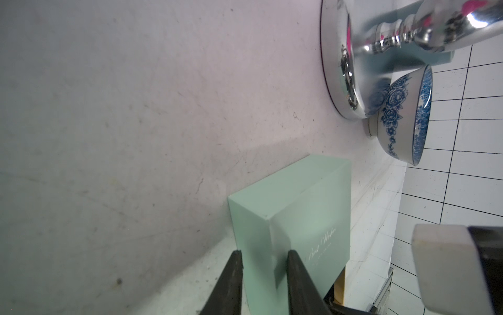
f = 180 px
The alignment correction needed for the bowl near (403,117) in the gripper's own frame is seventeen centimetres to the right and three centimetres up.
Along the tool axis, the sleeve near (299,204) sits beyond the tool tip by one centimetre.
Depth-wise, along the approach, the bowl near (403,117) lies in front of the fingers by fourteen centimetres.
